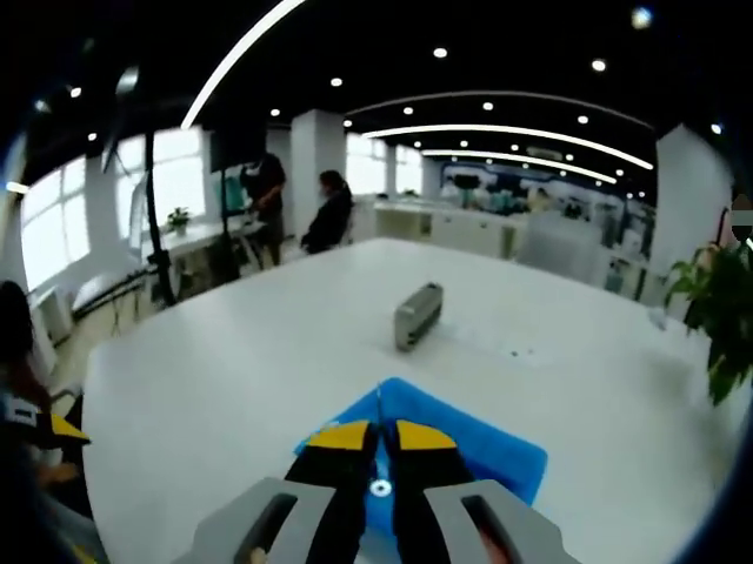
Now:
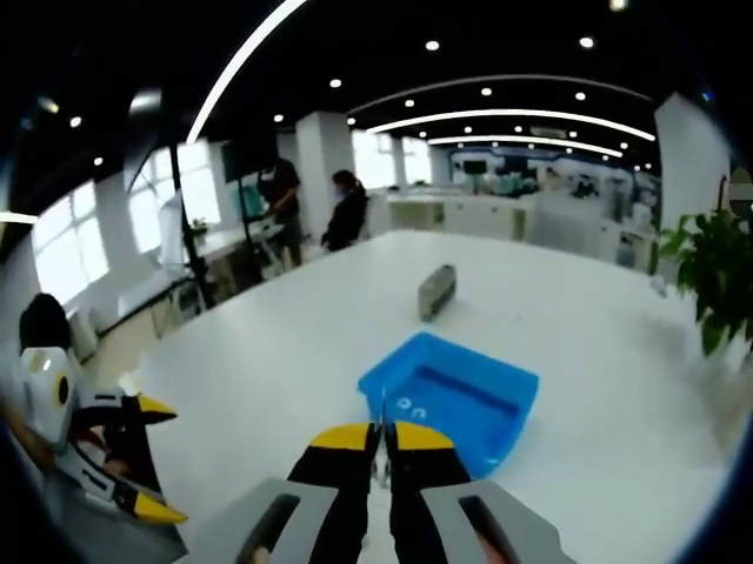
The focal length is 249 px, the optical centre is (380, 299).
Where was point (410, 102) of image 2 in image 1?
[408, 110]
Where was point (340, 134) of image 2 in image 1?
[335, 135]
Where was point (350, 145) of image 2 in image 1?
[343, 147]
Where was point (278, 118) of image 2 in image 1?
[274, 112]
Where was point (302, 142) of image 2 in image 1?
[296, 140]
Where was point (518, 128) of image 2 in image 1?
[514, 147]
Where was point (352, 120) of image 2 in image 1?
[348, 122]
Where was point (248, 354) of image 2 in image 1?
[190, 372]
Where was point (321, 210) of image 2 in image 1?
[306, 211]
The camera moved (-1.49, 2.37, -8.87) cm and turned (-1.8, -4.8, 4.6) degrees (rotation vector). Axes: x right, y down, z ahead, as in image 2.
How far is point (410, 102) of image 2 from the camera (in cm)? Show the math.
In image 1: (408, 110)
Lens distortion: too large to triangulate
Estimated depth ≈ 325.5 cm
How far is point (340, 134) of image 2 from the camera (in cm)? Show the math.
In image 1: (335, 135)
Lens distortion: too large to triangulate
Estimated depth ≈ 343.4 cm
